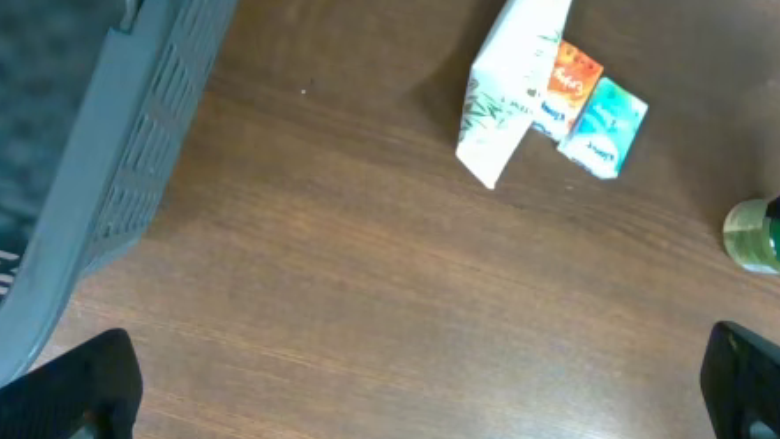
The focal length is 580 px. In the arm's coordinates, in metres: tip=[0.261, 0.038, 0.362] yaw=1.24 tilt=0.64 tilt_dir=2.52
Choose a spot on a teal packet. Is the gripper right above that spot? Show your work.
Teal packet: pixel (597, 143)
Spot straight below the gripper: (326, 267)
Offset right in the picture ≈ 0.222 m
Offset up in the picture ≈ 0.105 m
Picture right, in the arm's axes = (cos(yaw), sin(yaw)) = (cos(1.24), sin(1.24)) = (0.325, 0.946)
Picture up, in the arm's axes = (-sin(yaw), cos(yaw)) = (-0.946, 0.325)
Move = offset right × picture right + offset up × picture up = 0.222 × (0.325, 0.946) + 0.105 × (-0.946, 0.325) = (-0.027, 0.244) m
Target = tip + move = (0.261, 0.038) + (-0.027, 0.244) = (0.234, 0.282) m
Length of the move = √((-0.027)² + 0.244²) = 0.245 m
Lined up (within 0.02 m)? 0.245 ≥ 0.02, so no
